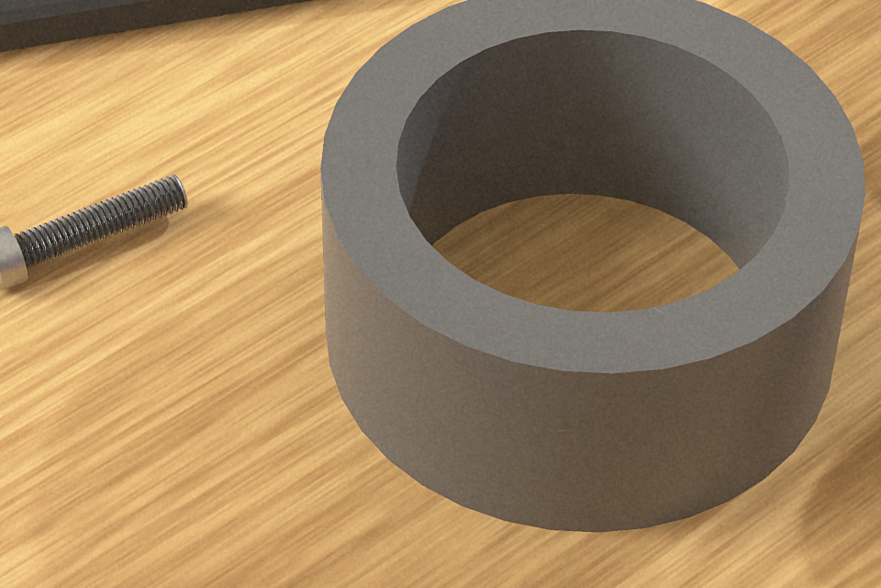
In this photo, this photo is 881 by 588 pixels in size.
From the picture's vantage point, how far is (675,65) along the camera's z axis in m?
0.546

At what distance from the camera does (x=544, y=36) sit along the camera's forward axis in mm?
545

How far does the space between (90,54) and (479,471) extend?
0.508 ft

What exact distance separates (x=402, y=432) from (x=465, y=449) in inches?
0.64

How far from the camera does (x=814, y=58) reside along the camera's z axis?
610mm

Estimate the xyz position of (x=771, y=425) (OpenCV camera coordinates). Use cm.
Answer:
(6.4, 2.5, 51.7)

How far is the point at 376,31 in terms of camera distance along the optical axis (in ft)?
2.016

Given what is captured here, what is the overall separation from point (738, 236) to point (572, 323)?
81mm

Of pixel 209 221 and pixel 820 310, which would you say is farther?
pixel 209 221

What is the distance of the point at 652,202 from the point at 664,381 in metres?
0.096

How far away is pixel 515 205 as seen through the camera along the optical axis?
579 millimetres

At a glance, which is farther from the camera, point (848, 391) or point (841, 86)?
point (841, 86)

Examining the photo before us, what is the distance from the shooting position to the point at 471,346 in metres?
0.489

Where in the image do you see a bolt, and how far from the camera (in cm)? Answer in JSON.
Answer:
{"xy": [86, 227], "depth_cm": 56.2}

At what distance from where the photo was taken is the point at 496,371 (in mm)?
491

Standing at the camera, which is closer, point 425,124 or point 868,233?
point 425,124

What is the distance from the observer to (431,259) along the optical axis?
1.651ft

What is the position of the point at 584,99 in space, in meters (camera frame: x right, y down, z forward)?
(0.030, -0.040, 0.560)
